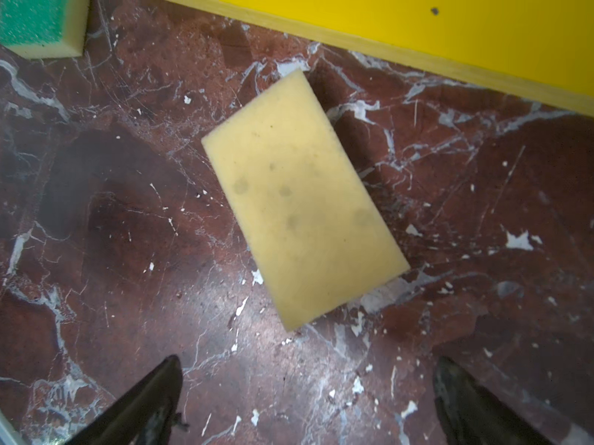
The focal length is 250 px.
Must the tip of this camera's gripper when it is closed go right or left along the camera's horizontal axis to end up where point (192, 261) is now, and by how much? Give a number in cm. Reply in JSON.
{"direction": "left", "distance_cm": 7.3}

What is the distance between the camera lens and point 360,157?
0.15 m

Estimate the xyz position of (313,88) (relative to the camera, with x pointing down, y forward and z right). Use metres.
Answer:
(-0.079, 0.158, 0.011)

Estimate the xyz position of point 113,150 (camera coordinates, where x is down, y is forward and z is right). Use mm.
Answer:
(-52, 198, -141)

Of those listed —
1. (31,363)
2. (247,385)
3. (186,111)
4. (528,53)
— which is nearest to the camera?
(528,53)

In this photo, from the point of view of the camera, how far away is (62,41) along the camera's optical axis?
0.20 m

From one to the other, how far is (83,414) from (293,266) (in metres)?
0.20

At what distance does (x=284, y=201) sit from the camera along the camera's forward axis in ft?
0.46

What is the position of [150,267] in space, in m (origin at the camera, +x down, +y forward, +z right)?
(0.030, 0.183, -0.105)

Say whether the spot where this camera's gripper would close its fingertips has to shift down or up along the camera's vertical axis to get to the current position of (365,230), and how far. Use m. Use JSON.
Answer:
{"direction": "up", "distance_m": 0.047}

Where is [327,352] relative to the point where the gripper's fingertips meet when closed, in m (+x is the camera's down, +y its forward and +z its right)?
(0.021, 0.052, 0.016)

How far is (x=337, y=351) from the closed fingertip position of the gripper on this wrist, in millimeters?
59

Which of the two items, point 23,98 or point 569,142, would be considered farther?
point 23,98

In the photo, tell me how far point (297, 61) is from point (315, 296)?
137 millimetres

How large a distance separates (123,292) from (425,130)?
22.7 cm

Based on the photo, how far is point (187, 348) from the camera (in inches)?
6.75

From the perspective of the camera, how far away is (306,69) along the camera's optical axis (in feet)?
0.52

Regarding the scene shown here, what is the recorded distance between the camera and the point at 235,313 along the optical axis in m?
0.16

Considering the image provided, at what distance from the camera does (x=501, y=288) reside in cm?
12.3

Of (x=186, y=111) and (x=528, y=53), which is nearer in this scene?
(x=528, y=53)

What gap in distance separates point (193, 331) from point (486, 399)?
0.16 m

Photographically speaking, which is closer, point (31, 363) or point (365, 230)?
point (365, 230)

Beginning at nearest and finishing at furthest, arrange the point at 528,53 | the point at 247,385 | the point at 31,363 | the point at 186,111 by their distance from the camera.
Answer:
the point at 528,53 → the point at 247,385 → the point at 186,111 → the point at 31,363

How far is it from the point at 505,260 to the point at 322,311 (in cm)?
9.6

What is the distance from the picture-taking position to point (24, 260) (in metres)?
0.22

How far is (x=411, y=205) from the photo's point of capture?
0.14m
